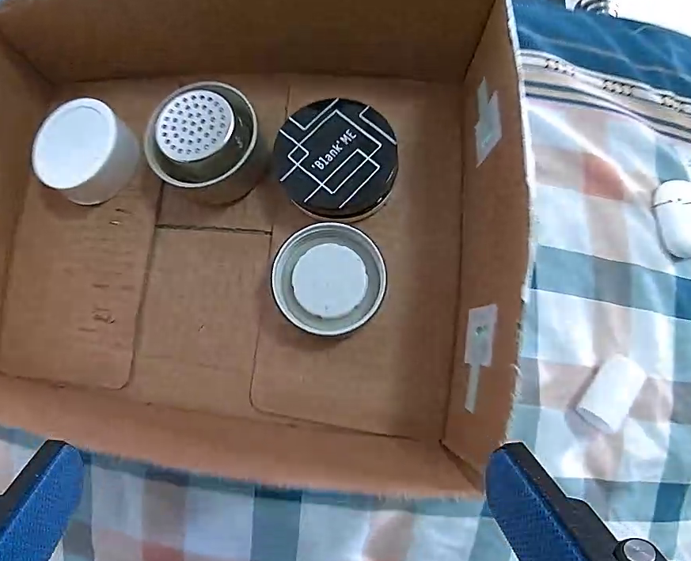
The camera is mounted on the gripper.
What's the range from the camera to the spot at pixel (309, 447)?
(A) 0.240 meters (B) 0.443 meters
(A) 0.240 meters
The spot at pixel (668, 121) from the spot at pixel (1, 183), distance?
(A) 0.506 meters (B) 0.323 meters (C) 0.206 meters (D) 0.791 meters
(A) 0.506 meters
How far is the spot at pixel (557, 338) from where the picture was taken?
(A) 0.165 meters (B) 0.294 meters (C) 0.523 meters
(B) 0.294 meters
